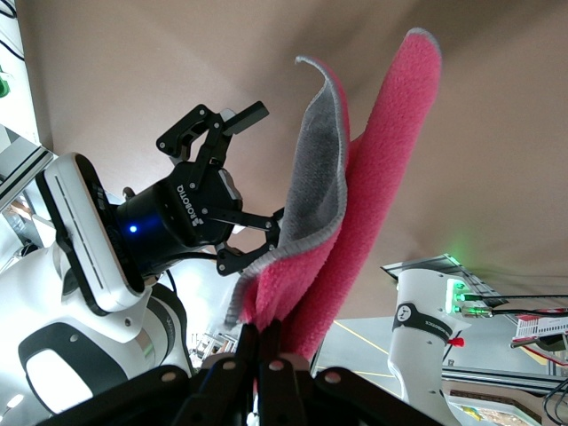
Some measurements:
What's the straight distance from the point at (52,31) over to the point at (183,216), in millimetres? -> 573mm
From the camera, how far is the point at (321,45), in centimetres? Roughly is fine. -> 45cm, roughly.
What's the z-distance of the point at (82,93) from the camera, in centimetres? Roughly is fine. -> Depth: 76cm.
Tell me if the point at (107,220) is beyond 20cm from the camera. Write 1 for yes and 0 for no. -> 1
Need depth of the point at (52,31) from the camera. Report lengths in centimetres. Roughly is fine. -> Maybe 63cm.
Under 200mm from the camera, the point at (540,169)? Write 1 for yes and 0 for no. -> 0
